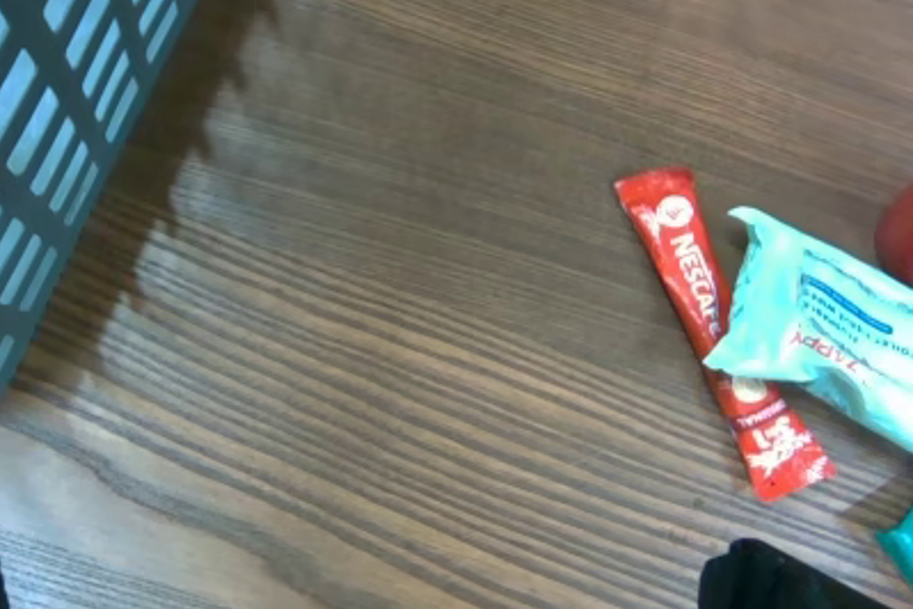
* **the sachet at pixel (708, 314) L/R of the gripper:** right
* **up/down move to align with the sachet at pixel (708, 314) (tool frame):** 2.8 inches down
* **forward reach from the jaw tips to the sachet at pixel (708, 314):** 8.8 inches
